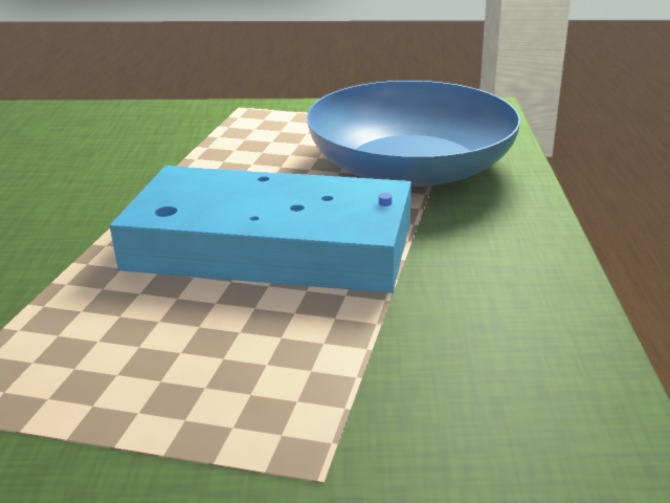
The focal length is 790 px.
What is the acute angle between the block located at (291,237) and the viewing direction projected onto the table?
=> about 78 degrees
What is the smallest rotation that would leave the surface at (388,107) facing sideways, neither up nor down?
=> about 40 degrees
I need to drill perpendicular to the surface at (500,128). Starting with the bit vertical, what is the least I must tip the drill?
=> about 53 degrees
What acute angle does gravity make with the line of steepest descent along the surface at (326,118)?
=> about 30 degrees
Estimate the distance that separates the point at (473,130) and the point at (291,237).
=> about 12 inches
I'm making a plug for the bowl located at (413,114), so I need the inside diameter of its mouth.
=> about 8 inches
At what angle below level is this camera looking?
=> about 30 degrees
